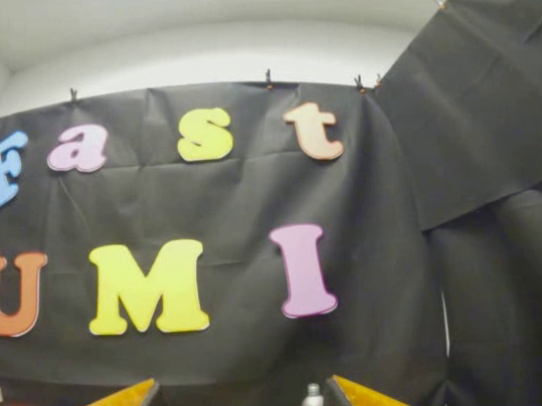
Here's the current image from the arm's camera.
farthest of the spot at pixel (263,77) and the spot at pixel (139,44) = The spot at pixel (139,44).
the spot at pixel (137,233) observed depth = 93.5 cm.
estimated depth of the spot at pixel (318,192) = 107.2 cm.
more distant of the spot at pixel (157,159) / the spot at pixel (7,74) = The spot at pixel (7,74).
